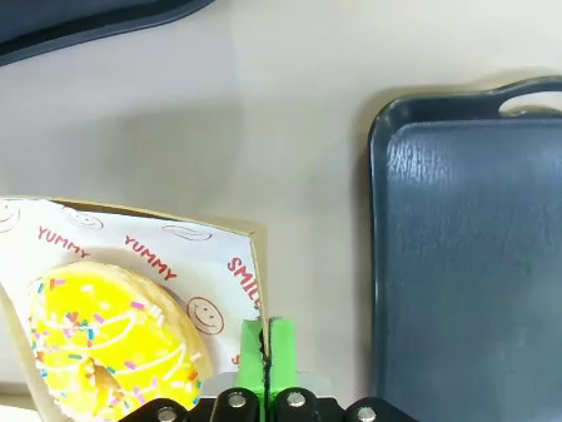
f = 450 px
How much distance separates the camera from pixel x=190, y=296?
Answer:
6.1 inches
Let me check the distance from pixel x=357, y=139 to pixel x=442, y=90.
Answer:
2.8 inches
Camera distance of pixel x=503, y=253?
Answer:
12.7 inches
What's the range from the camera to pixel x=442, y=90?
Answer:
11.5 inches
From where this photo was taken, how far away is pixel x=357, y=139?
Answer:
11.6 inches
Camera-to-pixel x=219, y=200 range?
Answer:
11.7 inches
Please report the distance between the lens and pixel x=548, y=367.
Answer:
14.1 inches
How far from pixel x=74, y=70 is pixel x=190, y=296?
Answer:
7.8 inches
